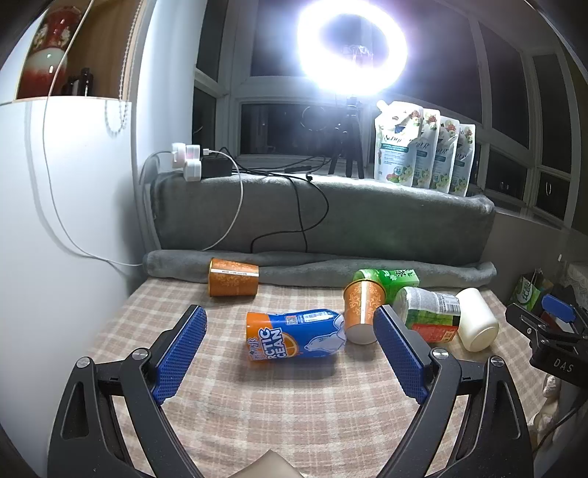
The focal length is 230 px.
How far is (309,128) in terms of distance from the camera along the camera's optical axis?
106.9 cm

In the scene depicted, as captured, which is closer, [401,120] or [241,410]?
[241,410]

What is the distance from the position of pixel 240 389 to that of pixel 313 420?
0.093m

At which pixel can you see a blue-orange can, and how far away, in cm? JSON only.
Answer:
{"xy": [297, 334], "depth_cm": 25.3}

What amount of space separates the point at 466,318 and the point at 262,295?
360mm

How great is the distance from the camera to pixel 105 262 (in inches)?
13.25

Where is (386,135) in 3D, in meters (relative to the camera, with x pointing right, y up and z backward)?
(0.243, 0.273, -0.483)

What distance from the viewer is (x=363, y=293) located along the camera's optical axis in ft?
1.037

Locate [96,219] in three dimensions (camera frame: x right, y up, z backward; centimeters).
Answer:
(-36.1, 4.7, -30.5)

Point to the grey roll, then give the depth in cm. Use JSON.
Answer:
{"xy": [317, 269], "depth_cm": 42.2}

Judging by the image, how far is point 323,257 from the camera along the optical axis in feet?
1.466

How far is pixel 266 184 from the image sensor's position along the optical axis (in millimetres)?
409

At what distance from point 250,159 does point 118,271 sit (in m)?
0.912

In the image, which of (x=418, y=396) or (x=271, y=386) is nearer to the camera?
(x=418, y=396)

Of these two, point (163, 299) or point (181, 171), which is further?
point (181, 171)

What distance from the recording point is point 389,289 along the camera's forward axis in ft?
1.162

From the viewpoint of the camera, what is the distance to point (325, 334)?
0.254m

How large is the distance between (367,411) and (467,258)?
47.1 centimetres

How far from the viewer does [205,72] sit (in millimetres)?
732
